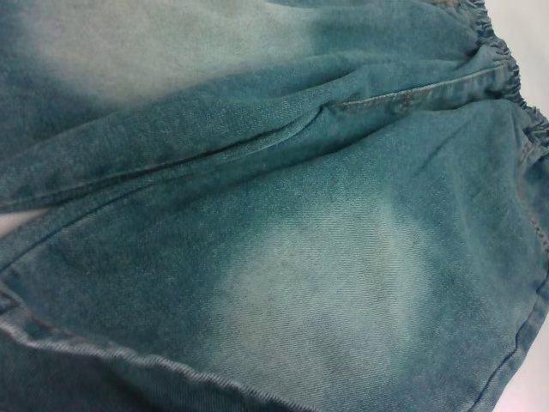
Of the spot at (39,373) and the spot at (443,251), the one sitting further away is the spot at (443,251).
The camera is separated from the spot at (290,75) by 12 inches.
From where the picture was taken, the spot at (286,202) is about 11 inches away.
From where the picture was taken, the spot at (388,93) is about 13 inches away.
From the lens, the spot at (208,160) is about 9 inches away.
In this image, the depth of the spot at (148,259) is roughly 9 inches.
